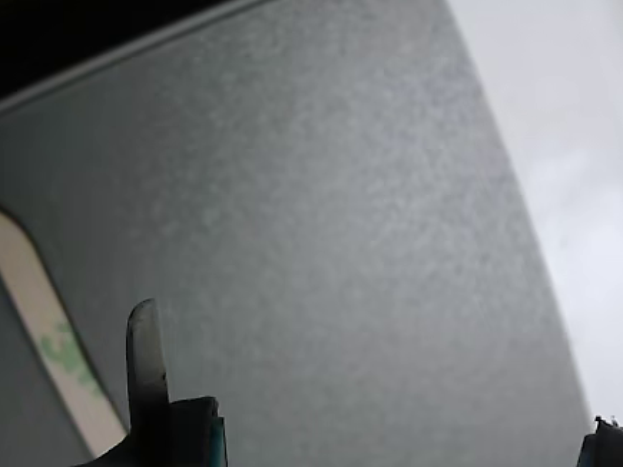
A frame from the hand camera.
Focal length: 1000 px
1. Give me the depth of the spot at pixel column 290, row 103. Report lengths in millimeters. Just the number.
252
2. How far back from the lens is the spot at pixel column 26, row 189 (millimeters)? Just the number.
247
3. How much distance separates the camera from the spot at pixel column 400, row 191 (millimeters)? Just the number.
261
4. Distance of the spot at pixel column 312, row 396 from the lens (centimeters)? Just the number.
27.2
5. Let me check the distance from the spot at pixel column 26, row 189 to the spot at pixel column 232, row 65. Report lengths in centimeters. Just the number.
6.2
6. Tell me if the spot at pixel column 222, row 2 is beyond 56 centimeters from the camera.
No
